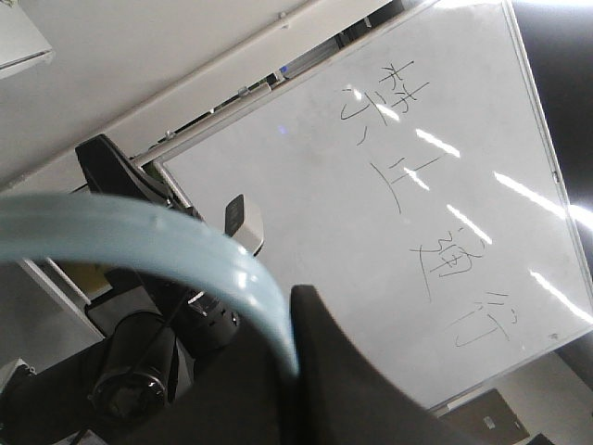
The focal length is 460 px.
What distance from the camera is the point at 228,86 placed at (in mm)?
1287

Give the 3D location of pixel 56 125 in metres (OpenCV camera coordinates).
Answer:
(-0.638, -0.220, 1.279)

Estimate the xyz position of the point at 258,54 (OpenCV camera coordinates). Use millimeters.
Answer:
(-76, -417, 1266)

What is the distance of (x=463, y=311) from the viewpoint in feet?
4.313

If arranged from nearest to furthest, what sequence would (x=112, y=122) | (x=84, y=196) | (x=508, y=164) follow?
(x=84, y=196) → (x=508, y=164) → (x=112, y=122)

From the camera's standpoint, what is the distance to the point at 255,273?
0.086 meters

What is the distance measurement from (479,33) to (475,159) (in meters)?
0.300

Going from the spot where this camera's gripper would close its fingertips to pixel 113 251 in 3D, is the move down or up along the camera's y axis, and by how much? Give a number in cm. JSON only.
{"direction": "up", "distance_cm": 2.3}

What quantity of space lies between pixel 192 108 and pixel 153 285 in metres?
0.977

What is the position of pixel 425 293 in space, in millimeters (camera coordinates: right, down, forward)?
(391, 249, 1273)

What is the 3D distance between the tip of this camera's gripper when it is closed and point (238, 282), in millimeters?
43

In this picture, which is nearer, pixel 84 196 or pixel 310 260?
pixel 84 196

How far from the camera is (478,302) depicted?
1.311 m

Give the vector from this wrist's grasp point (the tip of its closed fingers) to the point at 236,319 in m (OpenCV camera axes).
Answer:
(-0.047, 0.080, 0.314)

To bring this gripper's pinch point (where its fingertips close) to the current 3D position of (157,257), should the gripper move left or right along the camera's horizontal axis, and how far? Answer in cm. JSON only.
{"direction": "left", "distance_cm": 2.1}

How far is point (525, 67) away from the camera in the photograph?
3.463 ft

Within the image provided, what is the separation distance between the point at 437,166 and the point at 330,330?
111.5cm

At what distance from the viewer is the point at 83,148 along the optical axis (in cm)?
36.0

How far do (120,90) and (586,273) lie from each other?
56.20 inches

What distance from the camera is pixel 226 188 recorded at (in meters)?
1.081

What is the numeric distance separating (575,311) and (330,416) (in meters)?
1.600

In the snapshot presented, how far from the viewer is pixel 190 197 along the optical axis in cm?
107.7

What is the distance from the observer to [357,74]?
1023 mm

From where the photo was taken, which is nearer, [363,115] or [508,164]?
[363,115]

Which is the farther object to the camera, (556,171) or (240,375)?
(556,171)

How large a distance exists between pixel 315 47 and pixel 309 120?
0.341 metres

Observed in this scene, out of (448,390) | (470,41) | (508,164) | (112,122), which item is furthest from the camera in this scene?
(448,390)
